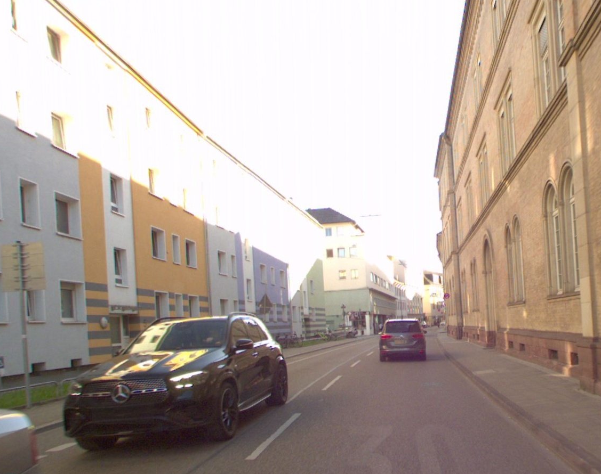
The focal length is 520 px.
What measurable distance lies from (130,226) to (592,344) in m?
18.9

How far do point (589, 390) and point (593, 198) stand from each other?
3.19m

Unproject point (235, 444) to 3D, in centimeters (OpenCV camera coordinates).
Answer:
(-80, 265, 663)

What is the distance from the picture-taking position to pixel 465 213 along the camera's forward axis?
1167 inches

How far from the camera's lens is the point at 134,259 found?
2260cm

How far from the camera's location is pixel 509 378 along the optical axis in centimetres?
1056

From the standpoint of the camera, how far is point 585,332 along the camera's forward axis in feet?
26.9

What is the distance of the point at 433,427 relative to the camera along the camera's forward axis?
6743 mm

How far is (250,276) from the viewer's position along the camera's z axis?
35.9 metres

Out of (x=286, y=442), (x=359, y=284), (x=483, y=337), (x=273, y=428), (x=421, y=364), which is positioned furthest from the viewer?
(x=359, y=284)

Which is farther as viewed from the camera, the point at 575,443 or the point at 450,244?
the point at 450,244

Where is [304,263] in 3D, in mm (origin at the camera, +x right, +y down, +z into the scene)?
(747, 2553, 50295)

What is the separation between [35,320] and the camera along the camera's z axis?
1708 centimetres

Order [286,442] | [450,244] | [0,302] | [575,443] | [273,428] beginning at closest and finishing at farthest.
[575,443] → [286,442] → [273,428] → [0,302] → [450,244]

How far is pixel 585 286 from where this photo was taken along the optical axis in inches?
323

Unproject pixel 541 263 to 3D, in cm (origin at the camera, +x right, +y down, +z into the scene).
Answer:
(627, 62, 1258)

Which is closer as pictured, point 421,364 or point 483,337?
point 421,364

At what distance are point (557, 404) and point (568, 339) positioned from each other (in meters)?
3.49

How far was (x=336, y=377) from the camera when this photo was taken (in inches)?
547

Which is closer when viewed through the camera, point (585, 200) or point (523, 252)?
point (585, 200)

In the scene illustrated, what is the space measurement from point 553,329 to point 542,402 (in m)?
4.75

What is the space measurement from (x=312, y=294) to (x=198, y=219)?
24.1 metres

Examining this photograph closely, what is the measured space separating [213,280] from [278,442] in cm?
2417
